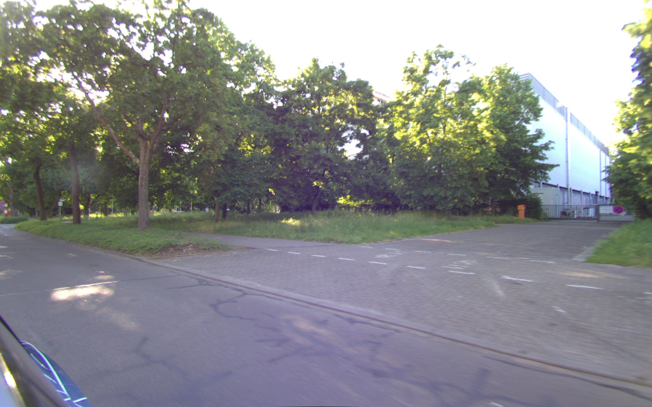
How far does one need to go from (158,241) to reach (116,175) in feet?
60.7

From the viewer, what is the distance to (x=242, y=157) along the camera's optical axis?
20.3 meters

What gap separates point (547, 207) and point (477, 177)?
600 inches

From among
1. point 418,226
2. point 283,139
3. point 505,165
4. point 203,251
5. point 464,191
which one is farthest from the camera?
point 505,165

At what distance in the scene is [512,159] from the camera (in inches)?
1039

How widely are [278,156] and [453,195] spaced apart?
35.5ft

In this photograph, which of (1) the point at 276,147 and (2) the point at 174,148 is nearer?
(1) the point at 276,147

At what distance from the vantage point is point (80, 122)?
654 inches

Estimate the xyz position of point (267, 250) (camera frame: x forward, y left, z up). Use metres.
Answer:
(11.17, 1.77, -1.53)

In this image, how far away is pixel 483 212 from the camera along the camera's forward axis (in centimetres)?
2811

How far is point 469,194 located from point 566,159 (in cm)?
3620

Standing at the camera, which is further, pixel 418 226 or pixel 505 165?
pixel 505 165

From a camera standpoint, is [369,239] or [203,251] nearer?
[203,251]

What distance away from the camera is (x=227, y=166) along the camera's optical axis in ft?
65.0

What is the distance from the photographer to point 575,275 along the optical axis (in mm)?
6447

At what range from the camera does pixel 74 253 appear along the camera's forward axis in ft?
42.9

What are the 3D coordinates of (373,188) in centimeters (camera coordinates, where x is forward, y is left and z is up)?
(2113, -326, 86)

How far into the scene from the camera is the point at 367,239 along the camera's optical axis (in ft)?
42.0

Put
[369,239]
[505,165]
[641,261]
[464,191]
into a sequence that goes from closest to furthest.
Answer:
[641,261] → [369,239] → [464,191] → [505,165]

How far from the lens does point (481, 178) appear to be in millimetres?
22393

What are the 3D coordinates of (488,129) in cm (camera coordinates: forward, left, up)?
(2170, -1073, 457)

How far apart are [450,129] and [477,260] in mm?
18260

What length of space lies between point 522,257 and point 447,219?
1282 cm
